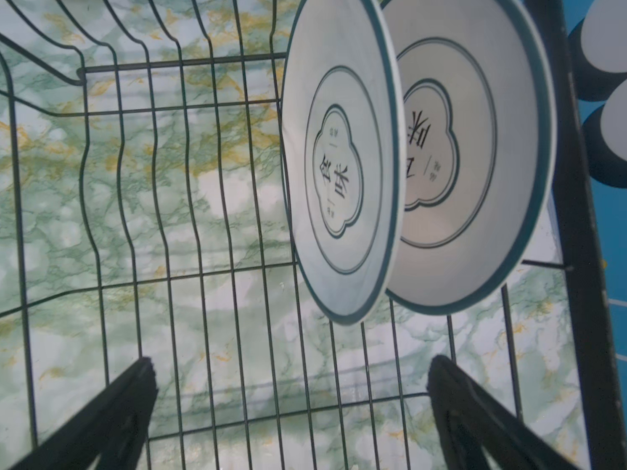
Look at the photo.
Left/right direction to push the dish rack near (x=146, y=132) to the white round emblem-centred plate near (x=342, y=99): right.
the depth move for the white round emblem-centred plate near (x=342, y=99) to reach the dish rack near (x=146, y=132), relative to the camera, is farther
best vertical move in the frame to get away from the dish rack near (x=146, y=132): down
